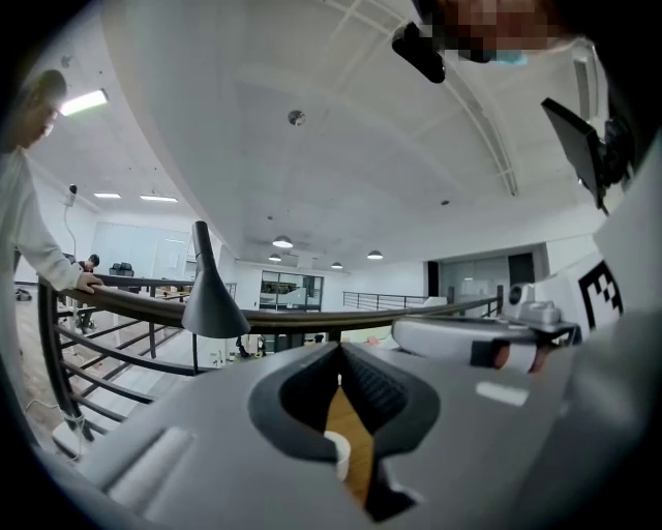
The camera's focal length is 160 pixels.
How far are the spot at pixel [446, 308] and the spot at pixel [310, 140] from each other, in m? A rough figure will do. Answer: My estimate is 2.98 m.
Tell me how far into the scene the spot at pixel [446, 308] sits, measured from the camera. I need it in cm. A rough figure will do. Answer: Its depth is about 103 cm.
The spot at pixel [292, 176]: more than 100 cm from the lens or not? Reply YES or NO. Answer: YES.
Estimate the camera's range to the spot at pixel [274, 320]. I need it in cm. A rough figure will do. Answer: Close to 50 cm.
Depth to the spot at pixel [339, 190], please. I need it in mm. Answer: Roughly 3586 mm.
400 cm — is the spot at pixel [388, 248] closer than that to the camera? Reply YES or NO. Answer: NO.
